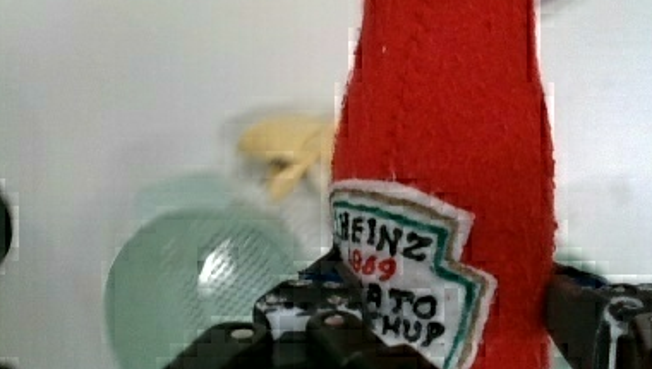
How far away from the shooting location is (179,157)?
438 mm

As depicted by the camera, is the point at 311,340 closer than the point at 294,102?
Yes

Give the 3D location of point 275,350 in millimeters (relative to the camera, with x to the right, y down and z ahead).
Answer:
(-10, 34, 108)

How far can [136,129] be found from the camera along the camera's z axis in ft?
1.44

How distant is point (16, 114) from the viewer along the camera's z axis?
0.44 m

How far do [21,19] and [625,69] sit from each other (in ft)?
1.70

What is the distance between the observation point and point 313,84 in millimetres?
449

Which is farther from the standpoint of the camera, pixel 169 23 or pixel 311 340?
pixel 169 23

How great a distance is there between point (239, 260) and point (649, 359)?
36.0cm

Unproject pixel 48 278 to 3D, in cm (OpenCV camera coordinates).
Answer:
(-22.0, 7.5, 42.6)

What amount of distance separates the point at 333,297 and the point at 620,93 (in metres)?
0.43

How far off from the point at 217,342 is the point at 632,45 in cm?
48.2

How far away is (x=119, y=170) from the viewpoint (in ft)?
1.43

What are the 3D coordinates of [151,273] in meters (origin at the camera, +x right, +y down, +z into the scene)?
(-0.139, 0.071, 0.428)

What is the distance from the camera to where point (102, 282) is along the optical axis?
427mm

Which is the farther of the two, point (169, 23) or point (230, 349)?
point (169, 23)

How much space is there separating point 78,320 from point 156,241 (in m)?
0.09

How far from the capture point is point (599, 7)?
18.01 inches

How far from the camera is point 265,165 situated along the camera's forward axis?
1.437ft

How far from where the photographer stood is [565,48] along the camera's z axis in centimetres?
45.5

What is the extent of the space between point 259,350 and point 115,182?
14.65 inches
